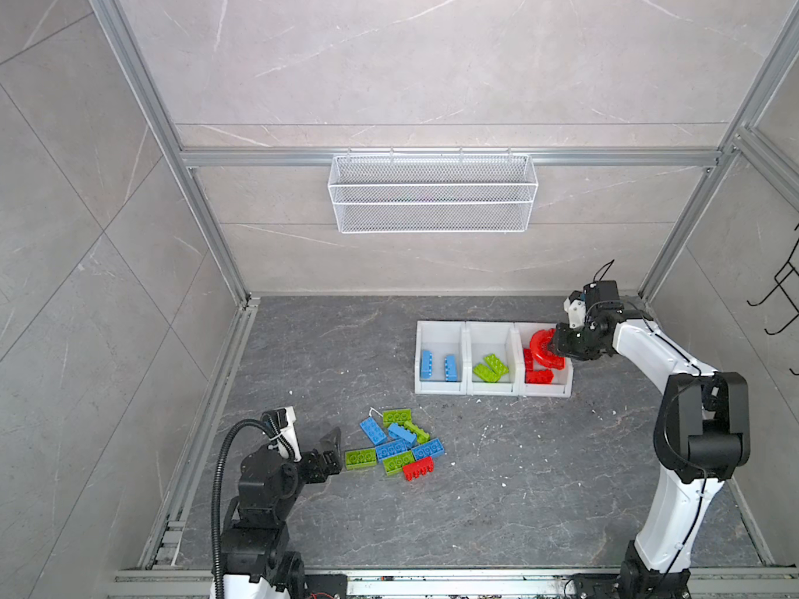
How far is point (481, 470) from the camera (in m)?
0.906
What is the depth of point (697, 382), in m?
0.539
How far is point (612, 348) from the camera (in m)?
0.736
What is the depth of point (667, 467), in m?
0.561
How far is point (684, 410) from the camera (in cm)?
53.1
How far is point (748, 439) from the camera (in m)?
0.535
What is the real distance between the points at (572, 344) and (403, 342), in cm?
43.6
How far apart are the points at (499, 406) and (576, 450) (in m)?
0.192
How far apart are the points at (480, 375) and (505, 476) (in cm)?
25.3
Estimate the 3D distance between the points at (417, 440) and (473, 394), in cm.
17.6
